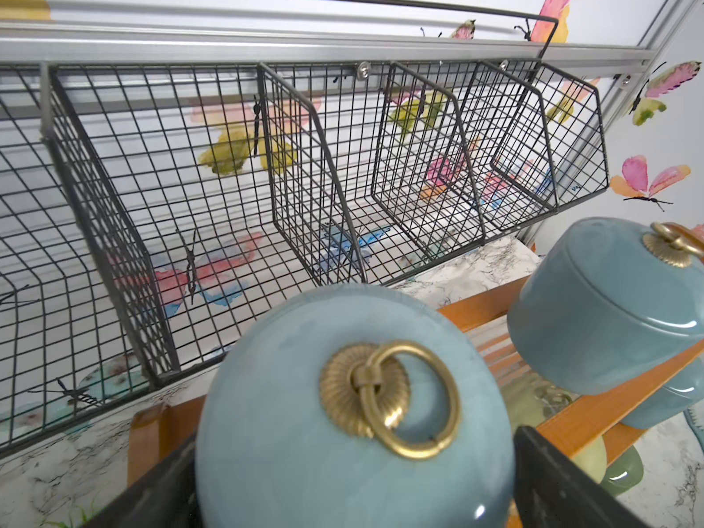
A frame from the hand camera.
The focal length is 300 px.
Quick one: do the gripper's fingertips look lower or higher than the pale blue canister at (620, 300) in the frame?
lower

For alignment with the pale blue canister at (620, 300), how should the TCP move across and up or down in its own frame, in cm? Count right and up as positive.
(12.3, 1.1)

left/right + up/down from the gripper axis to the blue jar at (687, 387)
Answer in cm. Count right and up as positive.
(30.4, -13.0)

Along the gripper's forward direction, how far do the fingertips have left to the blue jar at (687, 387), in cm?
13.8

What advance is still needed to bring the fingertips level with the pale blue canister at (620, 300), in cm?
5.8

